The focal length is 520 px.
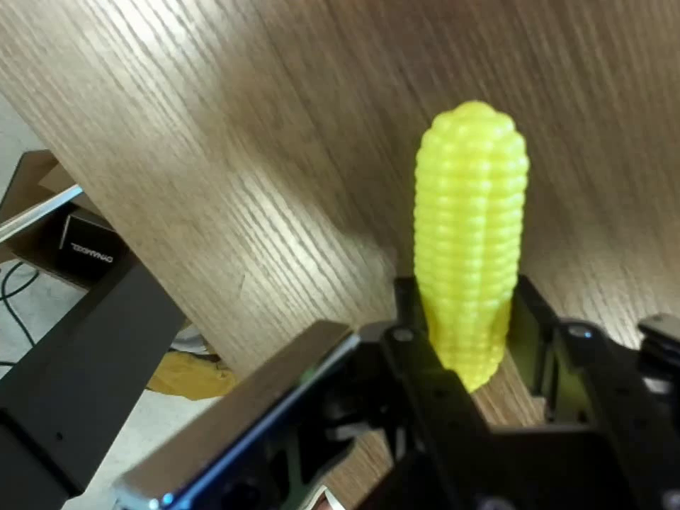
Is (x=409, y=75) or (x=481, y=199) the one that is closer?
(x=481, y=199)

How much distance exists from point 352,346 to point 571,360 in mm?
49

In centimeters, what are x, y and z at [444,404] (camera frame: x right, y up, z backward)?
(1.9, -2.7, -9.2)

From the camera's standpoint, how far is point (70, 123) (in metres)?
0.170

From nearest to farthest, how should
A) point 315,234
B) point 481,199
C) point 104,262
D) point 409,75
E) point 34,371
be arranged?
point 481,199 → point 409,75 → point 315,234 → point 34,371 → point 104,262

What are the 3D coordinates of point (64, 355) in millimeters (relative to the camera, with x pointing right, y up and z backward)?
(-204, -75, -404)

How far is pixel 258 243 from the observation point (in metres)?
0.183

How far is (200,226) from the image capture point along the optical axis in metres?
0.182

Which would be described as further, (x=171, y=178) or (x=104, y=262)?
(x=104, y=262)

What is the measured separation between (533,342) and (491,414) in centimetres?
8.4

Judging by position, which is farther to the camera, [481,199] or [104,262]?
[104,262]

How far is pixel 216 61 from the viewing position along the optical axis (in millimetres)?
159

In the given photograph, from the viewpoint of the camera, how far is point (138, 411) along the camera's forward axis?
1.140m

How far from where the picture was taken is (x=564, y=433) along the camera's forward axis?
3.66 inches

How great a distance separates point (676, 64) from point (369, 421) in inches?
5.49

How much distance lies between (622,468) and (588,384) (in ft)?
0.079

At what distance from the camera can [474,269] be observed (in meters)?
0.145

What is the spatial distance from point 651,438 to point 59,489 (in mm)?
388

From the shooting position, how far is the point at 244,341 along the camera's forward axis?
0.654 ft

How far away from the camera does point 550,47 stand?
152mm

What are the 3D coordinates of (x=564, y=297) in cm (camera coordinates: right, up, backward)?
(8.2, -1.6, -18.5)

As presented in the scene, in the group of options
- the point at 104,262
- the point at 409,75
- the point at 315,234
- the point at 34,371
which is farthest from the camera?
the point at 104,262

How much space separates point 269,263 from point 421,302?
0.206 ft
